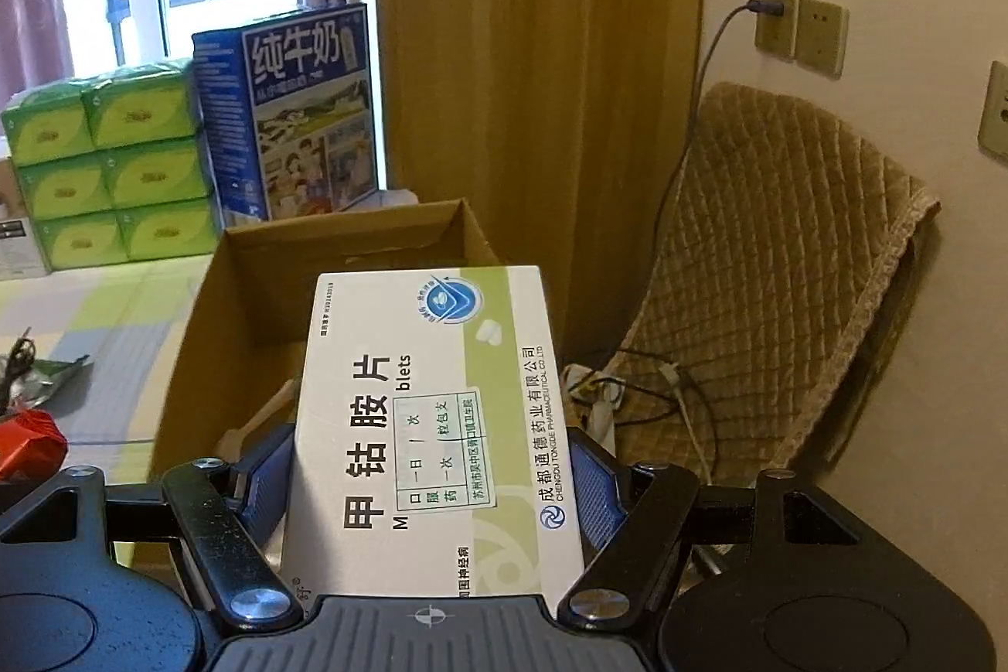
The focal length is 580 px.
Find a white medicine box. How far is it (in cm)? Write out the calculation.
Location: (431, 421)
Edges: (295, 433), (567, 439)
Size in pixels = sqrt((567 - 295)^2 + (439 - 433)^2) = 272 px
True size: about 6.3 cm
Depth = focal length * true size / size in pixels = 580 * 6.3 / 272 = 13.4 cm
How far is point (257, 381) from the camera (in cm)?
50.1
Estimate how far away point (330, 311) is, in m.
0.156
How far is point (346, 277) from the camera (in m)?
0.164
